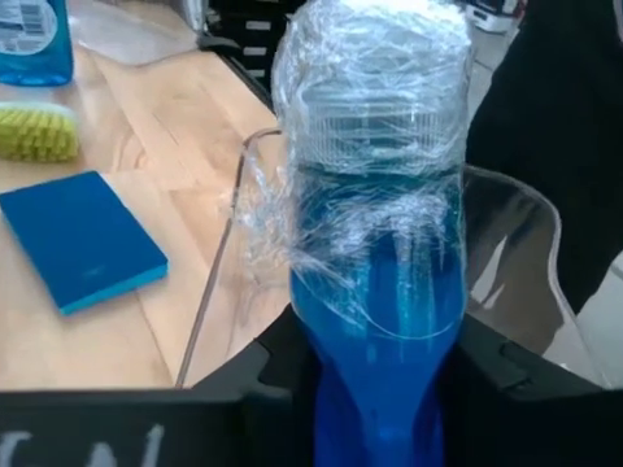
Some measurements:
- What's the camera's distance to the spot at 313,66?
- 7.6 centimetres
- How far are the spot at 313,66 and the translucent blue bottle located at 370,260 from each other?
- 3.6 centimetres
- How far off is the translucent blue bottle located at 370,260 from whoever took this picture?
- 7.2 centimetres
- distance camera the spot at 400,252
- 7.2 centimetres
